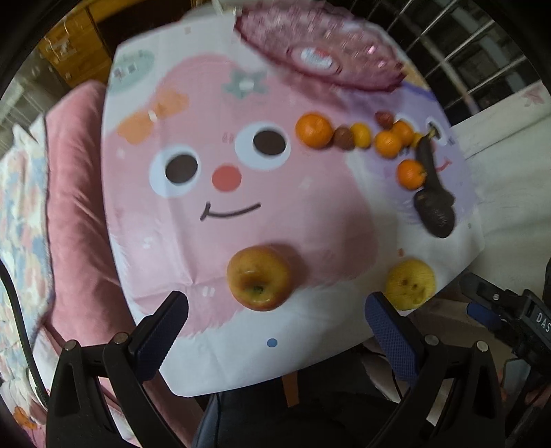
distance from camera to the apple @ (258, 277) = 193 millimetres
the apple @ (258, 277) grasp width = 62 millimetres
